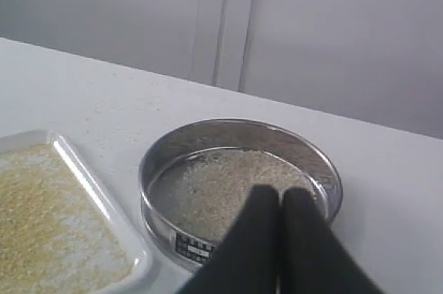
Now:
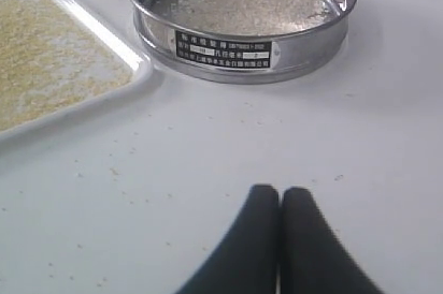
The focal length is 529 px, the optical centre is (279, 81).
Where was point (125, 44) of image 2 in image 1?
[130, 229]
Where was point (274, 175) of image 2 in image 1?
out of view
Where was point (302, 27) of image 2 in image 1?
hidden
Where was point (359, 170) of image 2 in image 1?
out of view
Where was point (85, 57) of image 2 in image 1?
[94, 242]
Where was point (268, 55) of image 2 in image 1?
hidden
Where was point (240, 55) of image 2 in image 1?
hidden
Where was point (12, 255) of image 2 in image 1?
out of view
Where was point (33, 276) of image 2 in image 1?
out of view
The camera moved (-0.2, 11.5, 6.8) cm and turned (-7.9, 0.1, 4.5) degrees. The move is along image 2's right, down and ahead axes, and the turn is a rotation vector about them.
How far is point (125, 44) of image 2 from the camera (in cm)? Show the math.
In image 1: (130, 229)
Lens distortion: small
Corrected for the turn = (130, 229) rotated by (7.9, -0.1, -4.5) degrees = (142, 164)
Shift in y = 164 − 44 = 120 px
Pixels from centre = 164 − 81 = 83 px
Depth = (focal length × move down − pixels from centre × move ahead) / shift = (529 × 11.5 − 83 × 6.8) / 120 = (6083.5 − 564.4) / 120 = 5519.1 / 120 = 46.0 cm
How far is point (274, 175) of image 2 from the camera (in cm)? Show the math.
In image 1: out of view, so can't triangulate
Estimated depth ≈ 36.0 cm
